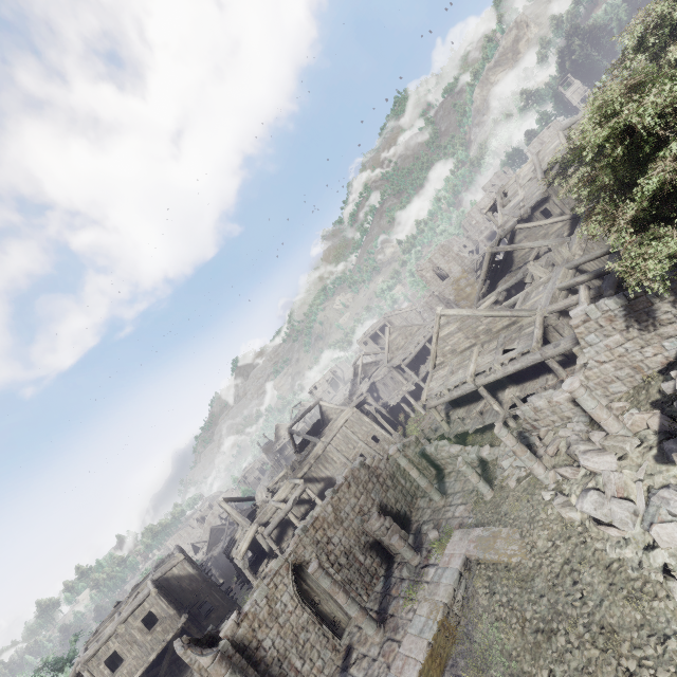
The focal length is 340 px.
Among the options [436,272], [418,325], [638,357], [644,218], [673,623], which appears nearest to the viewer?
[673,623]

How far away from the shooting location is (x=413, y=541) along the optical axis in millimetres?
18125

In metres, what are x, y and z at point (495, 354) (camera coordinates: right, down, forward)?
(8.41, 0.88, 18.12)

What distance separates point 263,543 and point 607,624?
24396 millimetres

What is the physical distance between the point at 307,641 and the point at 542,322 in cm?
1853

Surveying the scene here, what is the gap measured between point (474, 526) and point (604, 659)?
7418 mm

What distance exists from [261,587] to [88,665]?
14319 mm

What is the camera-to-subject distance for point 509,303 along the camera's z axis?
22531mm

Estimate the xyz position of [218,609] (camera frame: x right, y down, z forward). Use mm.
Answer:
(-8845, 19989, 24938)

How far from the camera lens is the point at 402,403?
123 ft

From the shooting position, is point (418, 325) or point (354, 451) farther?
point (418, 325)

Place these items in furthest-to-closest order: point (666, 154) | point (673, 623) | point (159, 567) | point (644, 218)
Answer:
point (159, 567) → point (644, 218) → point (666, 154) → point (673, 623)

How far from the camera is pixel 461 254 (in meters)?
53.9

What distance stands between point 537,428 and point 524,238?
19406mm

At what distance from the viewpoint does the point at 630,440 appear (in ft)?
32.8

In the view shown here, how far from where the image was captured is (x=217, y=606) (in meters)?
25.0

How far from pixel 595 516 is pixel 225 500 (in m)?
30.1

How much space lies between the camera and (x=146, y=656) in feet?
68.5

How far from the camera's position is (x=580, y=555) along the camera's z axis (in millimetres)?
10047

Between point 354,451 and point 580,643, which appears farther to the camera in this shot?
point 354,451

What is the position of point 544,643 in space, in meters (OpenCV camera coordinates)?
(5.68, 8.43, 9.35)

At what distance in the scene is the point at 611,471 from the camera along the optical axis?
10180 millimetres

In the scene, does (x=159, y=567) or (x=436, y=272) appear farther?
(x=436, y=272)
